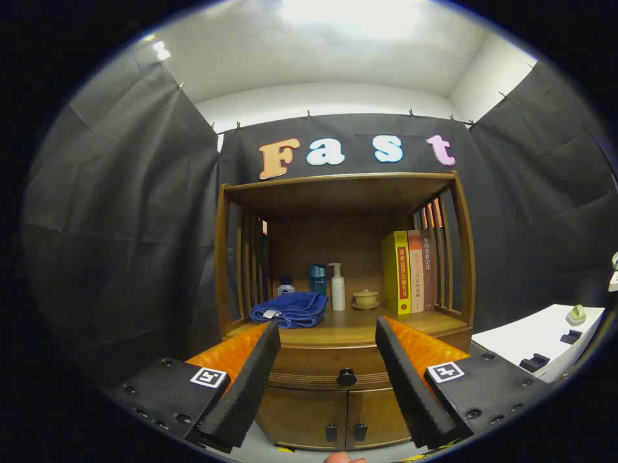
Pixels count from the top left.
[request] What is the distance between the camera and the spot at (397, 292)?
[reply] 562 mm
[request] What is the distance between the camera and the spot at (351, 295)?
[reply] 754 mm
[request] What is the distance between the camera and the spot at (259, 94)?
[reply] 1660 mm
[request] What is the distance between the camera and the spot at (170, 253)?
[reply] 832 mm
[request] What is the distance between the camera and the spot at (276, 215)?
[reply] 760 mm
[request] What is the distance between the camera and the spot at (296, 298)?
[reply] 582 mm
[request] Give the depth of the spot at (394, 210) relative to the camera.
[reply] 727 mm
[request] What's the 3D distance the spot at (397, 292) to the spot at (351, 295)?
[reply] 228 mm
